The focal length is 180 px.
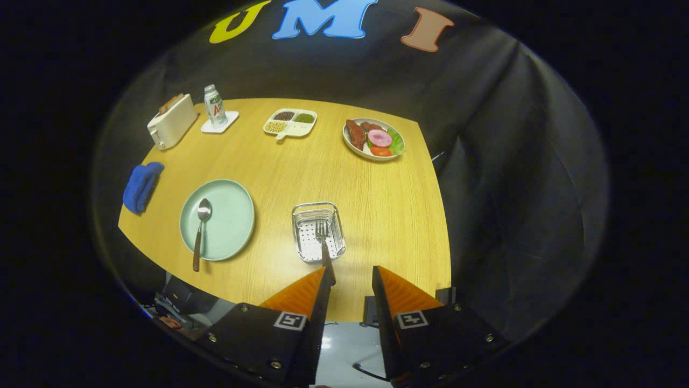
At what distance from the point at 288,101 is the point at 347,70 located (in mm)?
282

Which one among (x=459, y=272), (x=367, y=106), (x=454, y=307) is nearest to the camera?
(x=454, y=307)

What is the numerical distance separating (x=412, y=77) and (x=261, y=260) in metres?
0.79

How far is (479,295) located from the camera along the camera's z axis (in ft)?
0.99

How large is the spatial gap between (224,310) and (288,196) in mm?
1153

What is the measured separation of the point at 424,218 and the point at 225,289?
0.50 meters

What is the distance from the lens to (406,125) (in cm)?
63.7

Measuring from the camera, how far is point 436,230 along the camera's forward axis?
40.2 centimetres

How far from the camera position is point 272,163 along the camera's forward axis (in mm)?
424

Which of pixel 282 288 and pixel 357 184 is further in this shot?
pixel 357 184

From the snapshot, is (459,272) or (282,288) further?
(459,272)

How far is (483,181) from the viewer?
1.639ft

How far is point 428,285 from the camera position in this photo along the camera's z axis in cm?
32.4

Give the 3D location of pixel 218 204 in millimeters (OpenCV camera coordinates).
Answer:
(-307, 9, 333)

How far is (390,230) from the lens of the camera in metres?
0.38

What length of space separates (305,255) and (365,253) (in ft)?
0.40

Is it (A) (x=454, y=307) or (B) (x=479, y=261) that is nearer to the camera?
(A) (x=454, y=307)

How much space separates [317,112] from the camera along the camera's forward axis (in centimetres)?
57.4

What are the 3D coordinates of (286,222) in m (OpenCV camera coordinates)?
(-0.132, 0.051, 0.354)

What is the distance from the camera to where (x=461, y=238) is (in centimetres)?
50.8

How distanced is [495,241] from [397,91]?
0.69 metres

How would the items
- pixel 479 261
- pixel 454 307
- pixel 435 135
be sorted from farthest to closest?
pixel 435 135 → pixel 479 261 → pixel 454 307

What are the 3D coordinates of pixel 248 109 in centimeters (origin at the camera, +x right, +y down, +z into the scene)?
(-40.3, -42.4, 53.2)
